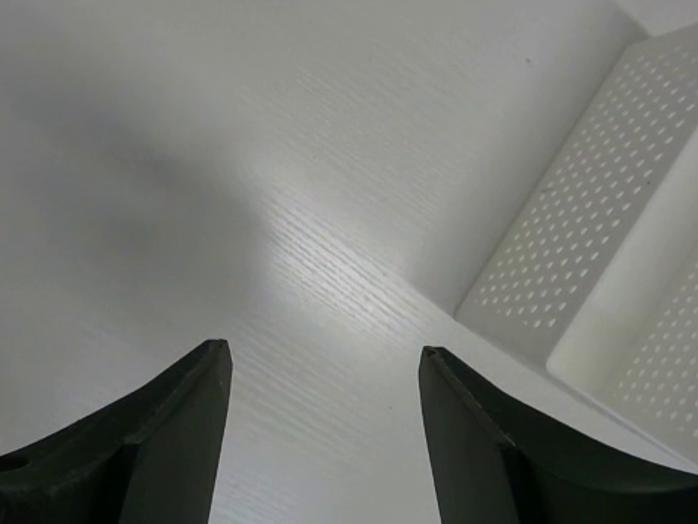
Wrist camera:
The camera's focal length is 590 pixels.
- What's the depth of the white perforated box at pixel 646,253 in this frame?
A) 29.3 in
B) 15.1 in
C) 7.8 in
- B
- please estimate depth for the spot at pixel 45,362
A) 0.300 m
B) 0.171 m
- A
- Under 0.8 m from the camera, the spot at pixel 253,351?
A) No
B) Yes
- B
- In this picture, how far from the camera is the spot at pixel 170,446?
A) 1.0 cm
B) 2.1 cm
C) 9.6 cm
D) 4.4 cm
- C
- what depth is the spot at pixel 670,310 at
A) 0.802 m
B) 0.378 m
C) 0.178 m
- B
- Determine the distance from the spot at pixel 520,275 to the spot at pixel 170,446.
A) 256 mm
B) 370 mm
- A
